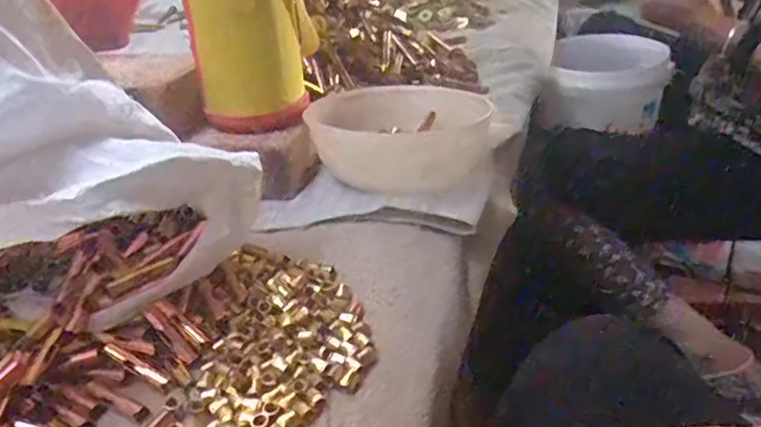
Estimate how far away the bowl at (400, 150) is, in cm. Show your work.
Edge pixels: (303, 120), (491, 120)
Real span ≈ 16.4 cm
Apparent span = 491 − 303 = 188 px
Focal length ≈ 590 px
Distance from the camera = focal length × real span / apparent span = 590 × 16.4 / 188 = 51.5 cm
